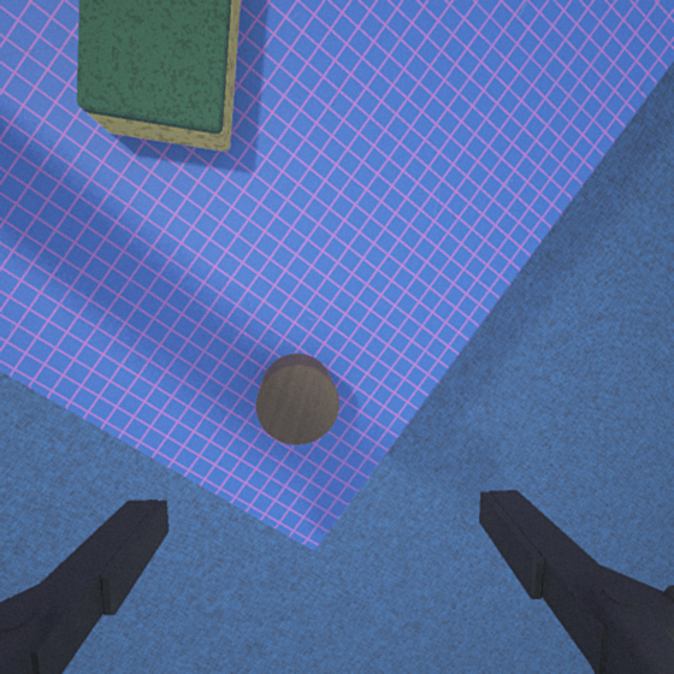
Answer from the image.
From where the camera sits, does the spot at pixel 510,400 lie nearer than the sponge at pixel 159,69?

Nope.

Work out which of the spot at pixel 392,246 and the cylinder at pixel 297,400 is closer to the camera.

The cylinder at pixel 297,400.

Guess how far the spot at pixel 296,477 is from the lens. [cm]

22.3 centimeters.

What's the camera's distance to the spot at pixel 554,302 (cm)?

94.9 centimeters.

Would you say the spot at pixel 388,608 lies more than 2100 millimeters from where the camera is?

Nope.

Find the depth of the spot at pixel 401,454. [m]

0.947 meters.

